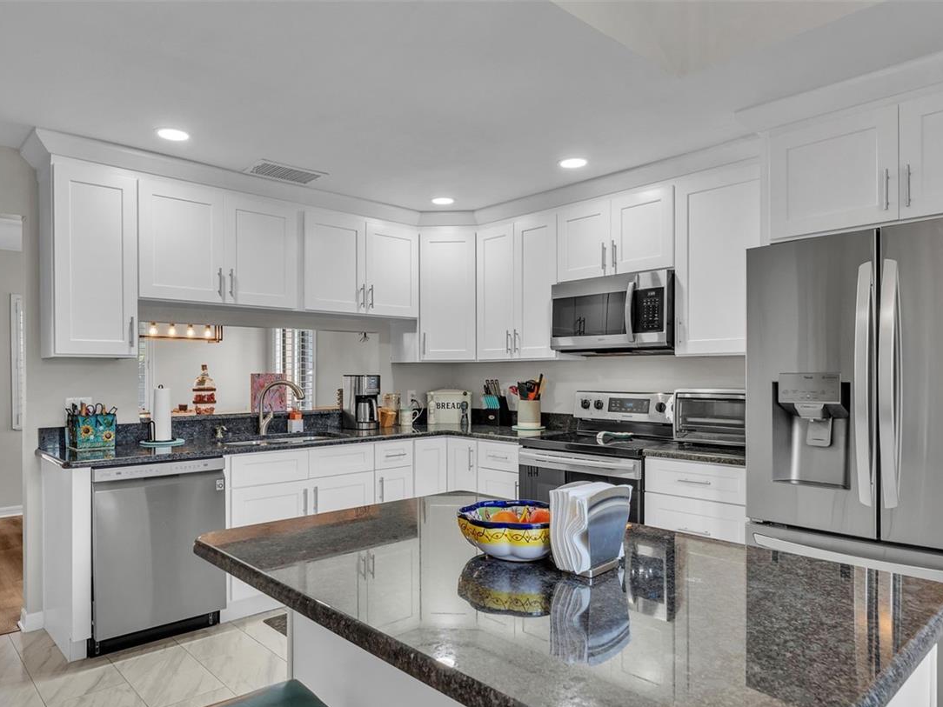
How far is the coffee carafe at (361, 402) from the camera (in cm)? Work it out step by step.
Edges: (361, 374), (361, 430)
Real size ≈ 37.1 cm
Size in the image = 430 − 374 = 56 px
Focal length ≈ 680 px
Distance = focal length × real size ÷ size in the image = 680 × 37.1 ÷ 56 = 450.5 cm
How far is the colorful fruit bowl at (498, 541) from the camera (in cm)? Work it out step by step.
Edges: (462, 536), (549, 543)
Real size ≈ 16.7 cm
Size in the image = √((549 − 462)² + (543 − 536)²) = 87 px
Distance = focal length × real size ÷ size in the image = 680 × 16.7 ÷ 87 = 130.5 cm
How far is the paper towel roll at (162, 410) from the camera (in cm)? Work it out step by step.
Edges: (160, 385), (162, 442)
Real size ≈ 29.8 cm
Size in the image = √((162 − 160)² + (442 − 385)²) = 57 px
Distance = focal length × real size ÷ size in the image = 680 × 29.8 ÷ 57 = 355.5 cm
